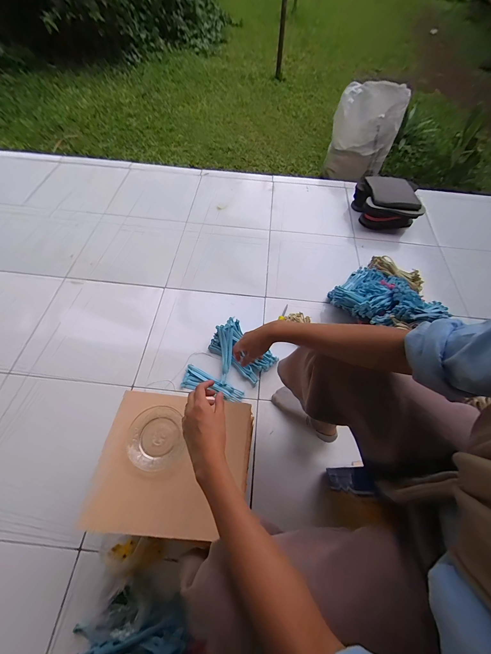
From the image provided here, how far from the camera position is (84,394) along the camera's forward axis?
0.791 meters

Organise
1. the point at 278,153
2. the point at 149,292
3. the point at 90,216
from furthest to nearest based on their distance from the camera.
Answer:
the point at 278,153, the point at 90,216, the point at 149,292

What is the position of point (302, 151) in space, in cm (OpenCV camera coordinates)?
(44.0, -135.7, 196.5)

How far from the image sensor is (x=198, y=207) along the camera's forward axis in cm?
123.1

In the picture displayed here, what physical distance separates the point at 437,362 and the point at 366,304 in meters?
0.562

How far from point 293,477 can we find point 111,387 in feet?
1.985

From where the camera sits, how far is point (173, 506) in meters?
0.459

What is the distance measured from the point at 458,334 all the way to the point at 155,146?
2.262 meters

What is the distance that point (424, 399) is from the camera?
0.371 metres

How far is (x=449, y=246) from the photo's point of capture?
1.142 m

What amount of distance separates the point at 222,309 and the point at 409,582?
810 millimetres

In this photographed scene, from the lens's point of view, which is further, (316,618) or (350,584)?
(350,584)

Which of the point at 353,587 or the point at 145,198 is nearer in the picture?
the point at 353,587

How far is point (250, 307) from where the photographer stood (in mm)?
968

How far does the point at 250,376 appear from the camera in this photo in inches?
31.79

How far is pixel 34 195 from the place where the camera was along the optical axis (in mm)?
1262

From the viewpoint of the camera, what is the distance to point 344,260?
119.1cm

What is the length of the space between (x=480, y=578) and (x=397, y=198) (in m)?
1.232

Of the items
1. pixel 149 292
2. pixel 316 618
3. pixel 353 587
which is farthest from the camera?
pixel 149 292

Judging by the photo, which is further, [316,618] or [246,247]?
[246,247]

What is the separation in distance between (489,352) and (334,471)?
0.505 meters

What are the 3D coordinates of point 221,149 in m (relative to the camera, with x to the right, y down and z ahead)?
(-0.178, -1.307, 1.868)

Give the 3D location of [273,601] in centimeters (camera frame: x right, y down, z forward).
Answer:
(2.9, 27.9, 25.7)
